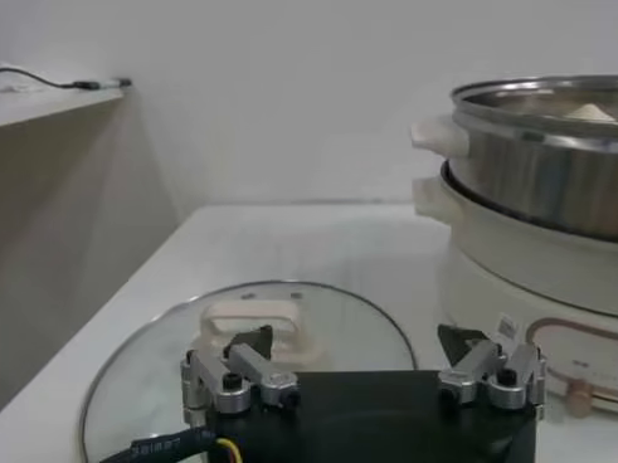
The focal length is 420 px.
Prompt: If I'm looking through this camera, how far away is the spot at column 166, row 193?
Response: 80.1cm

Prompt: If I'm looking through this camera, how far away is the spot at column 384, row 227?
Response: 64.5cm

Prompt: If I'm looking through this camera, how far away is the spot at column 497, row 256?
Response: 31.2cm

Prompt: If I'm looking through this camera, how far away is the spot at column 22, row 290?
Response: 95.4cm

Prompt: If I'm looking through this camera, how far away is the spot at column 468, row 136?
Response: 31.7cm

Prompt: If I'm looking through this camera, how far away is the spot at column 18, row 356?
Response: 104.9cm

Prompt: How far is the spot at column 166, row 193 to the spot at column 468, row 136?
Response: 62.2cm

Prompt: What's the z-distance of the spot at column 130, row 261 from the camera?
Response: 87.9cm

